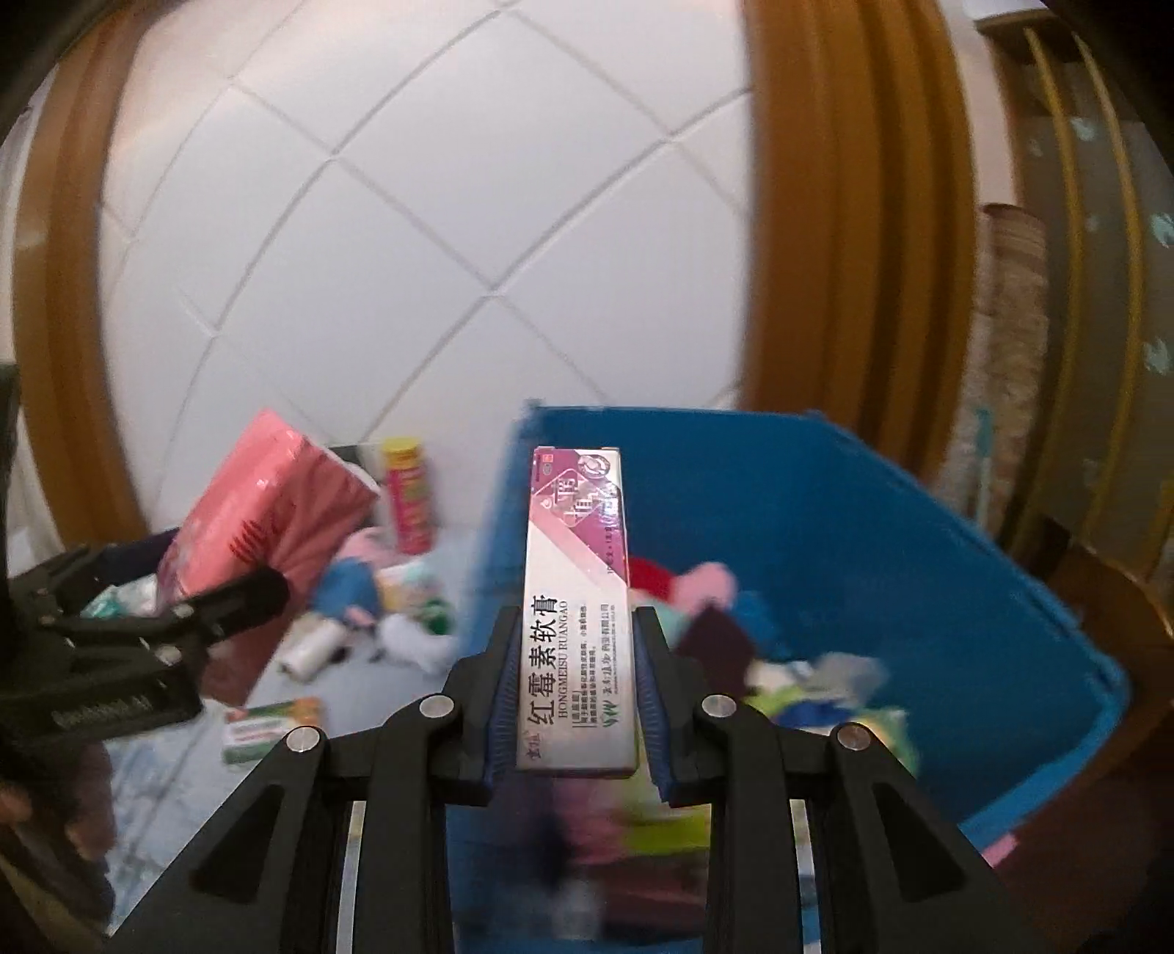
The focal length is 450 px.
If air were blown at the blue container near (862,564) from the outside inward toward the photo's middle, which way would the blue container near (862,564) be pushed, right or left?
Left

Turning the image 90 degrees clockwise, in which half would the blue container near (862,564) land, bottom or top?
Bottom

